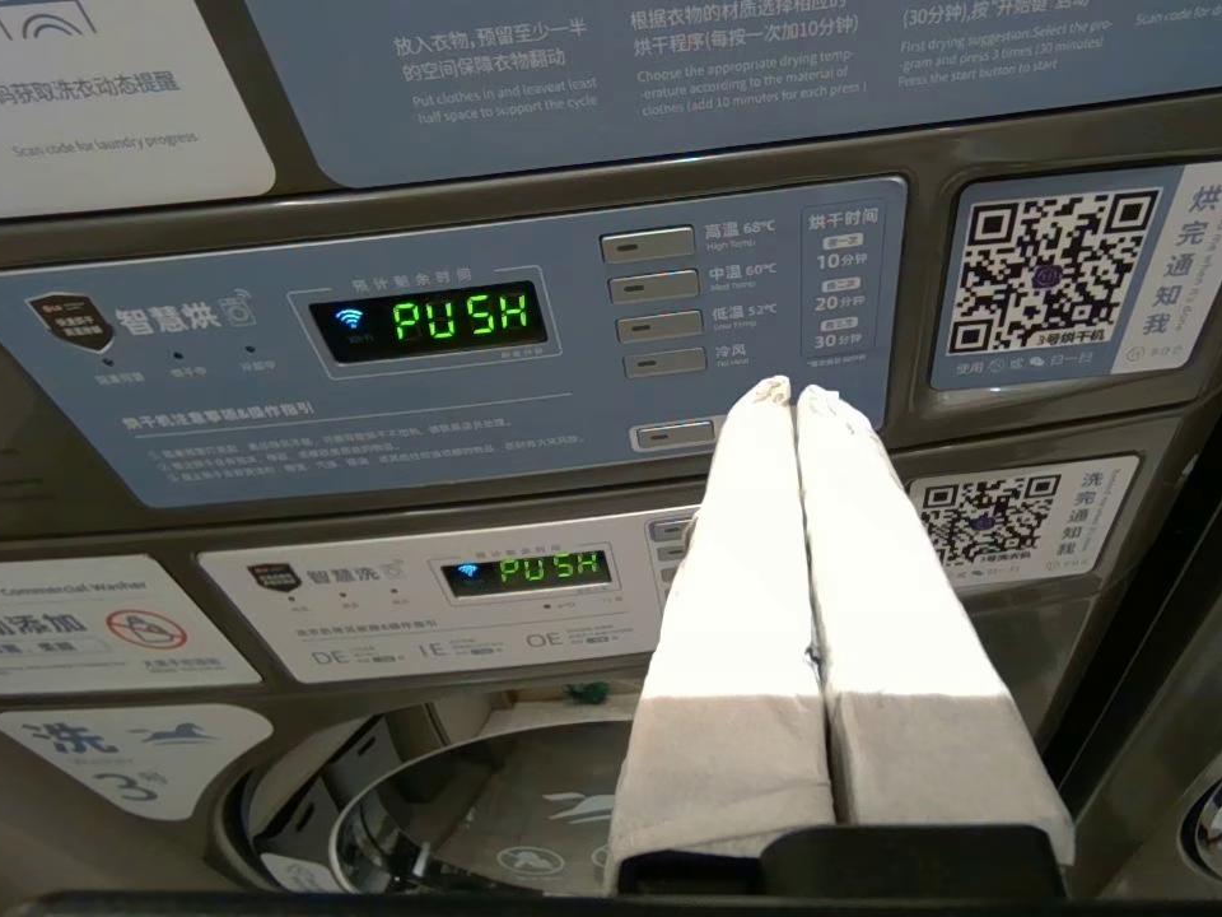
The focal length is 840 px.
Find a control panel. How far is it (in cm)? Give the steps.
Location: (435, 317)
Endpoints: (49, 395), (893, 305)
Size in the image = √((893 - 49)² + (395 - 305)²) = 849 px
Physical size ≈ 27.8 cm
Depth = focal length × physical size / size in the image = 840 × 27.8 / 849 = 27.5 cm
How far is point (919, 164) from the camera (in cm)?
24.0
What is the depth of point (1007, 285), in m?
0.282
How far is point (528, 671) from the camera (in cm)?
41.2
